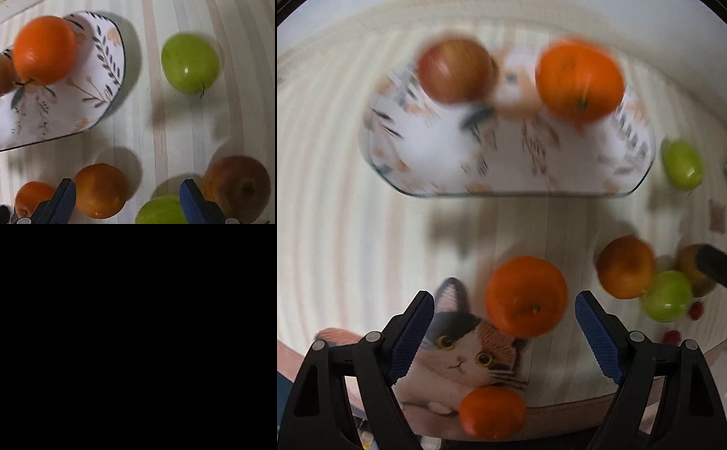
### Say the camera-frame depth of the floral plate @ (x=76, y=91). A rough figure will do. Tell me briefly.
I'd say 9 inches.

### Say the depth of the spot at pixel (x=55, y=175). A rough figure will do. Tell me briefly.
I'd say 9 inches.

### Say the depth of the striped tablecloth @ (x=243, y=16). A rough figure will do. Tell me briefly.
I'd say 8 inches.

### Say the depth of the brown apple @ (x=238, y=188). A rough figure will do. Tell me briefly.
I'd say 5 inches.

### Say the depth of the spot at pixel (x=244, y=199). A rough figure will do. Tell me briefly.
I'd say 5 inches.

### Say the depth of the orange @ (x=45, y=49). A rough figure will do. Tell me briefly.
I'd say 7 inches.

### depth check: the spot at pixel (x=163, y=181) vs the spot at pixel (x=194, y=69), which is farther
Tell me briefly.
It's the spot at pixel (x=163, y=181).

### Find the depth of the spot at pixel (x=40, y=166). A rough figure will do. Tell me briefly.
Around 9 inches.

